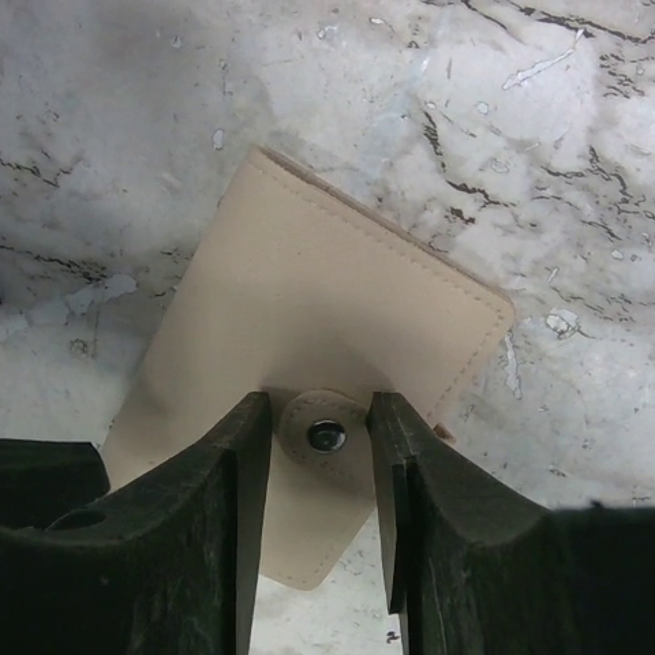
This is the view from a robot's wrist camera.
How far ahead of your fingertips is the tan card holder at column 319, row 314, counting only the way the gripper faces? 1.5 cm
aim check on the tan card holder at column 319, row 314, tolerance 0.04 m Yes
